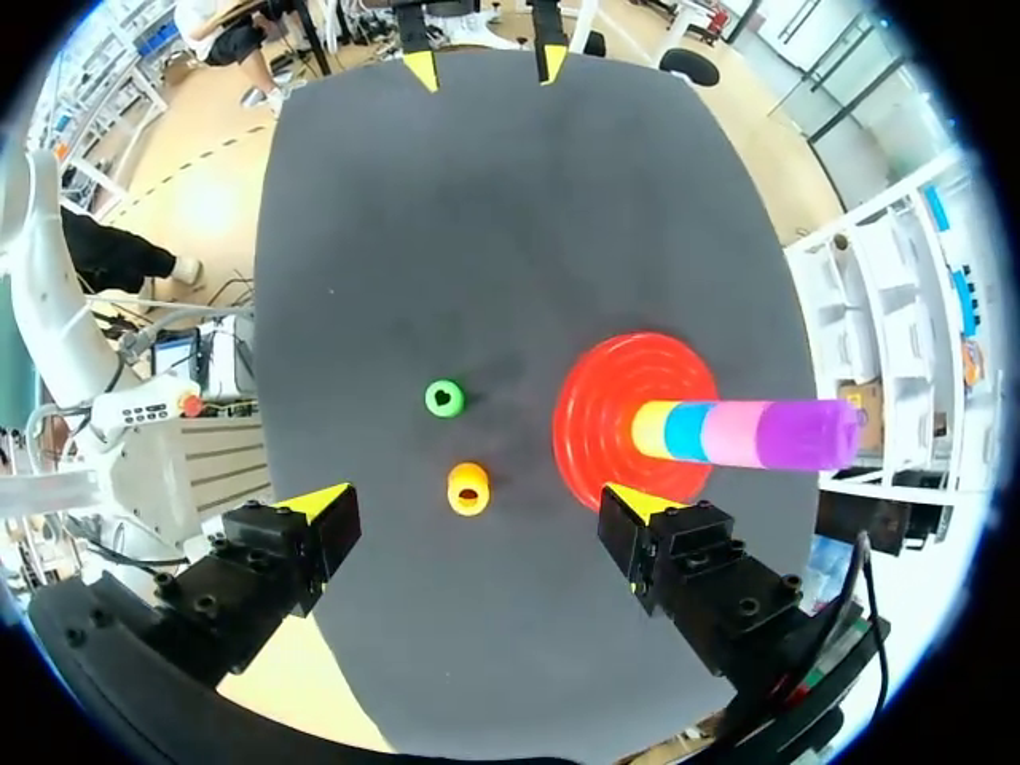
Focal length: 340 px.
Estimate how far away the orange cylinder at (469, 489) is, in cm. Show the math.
Real size ≈ 2.9 cm
Opposite edges: (447, 489), (490, 489)
Size in pixels = 490 − 447 = 43 px
Distance = focal length × real size / size in pixels = 340 × 2.9 / 43 = 22.9 cm
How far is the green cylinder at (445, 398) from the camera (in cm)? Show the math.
Real size ≈ 2.8 cm
Opposite edges: (424, 398), (466, 398)
Size in pixels = 466 − 424 = 42 px
Distance = focal length × real size / size in pixels = 340 × 2.8 / 42 = 22.7 cm
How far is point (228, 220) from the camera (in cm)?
106.3
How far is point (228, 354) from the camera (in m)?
0.68
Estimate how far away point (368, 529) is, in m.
0.26
